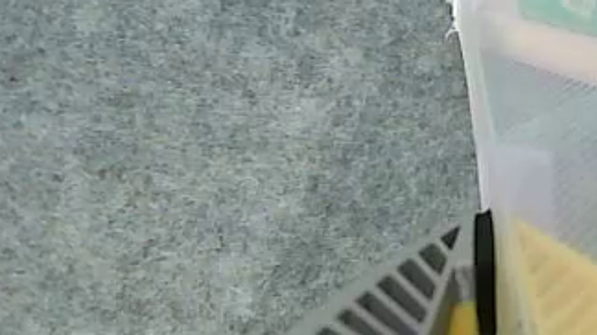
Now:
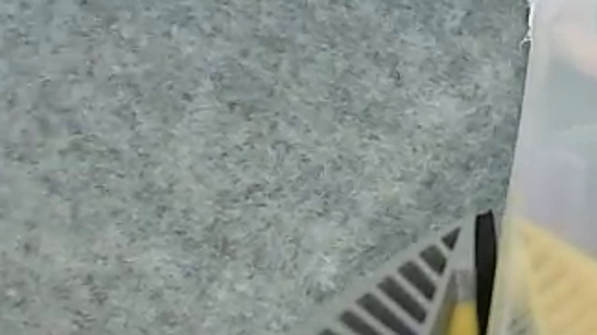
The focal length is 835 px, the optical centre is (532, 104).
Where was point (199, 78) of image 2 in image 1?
[62, 156]
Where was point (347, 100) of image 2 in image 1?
[209, 133]
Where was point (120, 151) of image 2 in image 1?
[13, 249]
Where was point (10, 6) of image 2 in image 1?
out of view
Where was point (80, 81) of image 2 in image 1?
out of view
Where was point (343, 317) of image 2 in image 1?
on the gripper
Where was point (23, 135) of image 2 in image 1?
out of view
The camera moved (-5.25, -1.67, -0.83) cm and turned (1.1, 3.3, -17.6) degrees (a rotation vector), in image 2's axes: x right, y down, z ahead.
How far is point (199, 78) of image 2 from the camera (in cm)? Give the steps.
In image 1: (62, 156)
Lens distortion: small
With the camera's turn undone = (62, 156) rotated by (-1.1, -3.3, 17.6) degrees = (1, 17)
Disparity in x = 1 - 199 = -198 px
Pixels from centre = 1 - 532 = -531 px
Depth = (focal length × move right - pixels from centre × move ahead) / disparity = (835 × (-5.25) - (-531) × (-0.83)) / (-198) = (-4383.75 - 440.73) / (-198) = -4824.48 / (-198) = 24.4 cm
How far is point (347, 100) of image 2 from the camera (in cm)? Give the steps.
In image 1: (209, 133)
Lens distortion: small
With the camera's turn undone = (209, 133) rotated by (-1.1, -3.3, 17.6) degrees = (157, 41)
Disparity in x = 157 - 347 = -190 px
Pixels from centre = 157 - 532 = -375 px
Depth = (focal length × move right - pixels from centre × move ahead) / disparity = (835 × (-5.25) - (-375) × (-0.83)) / (-190) = (-4383.75 - 311.25) / (-190) = -4695 / (-190) = 24.7 cm
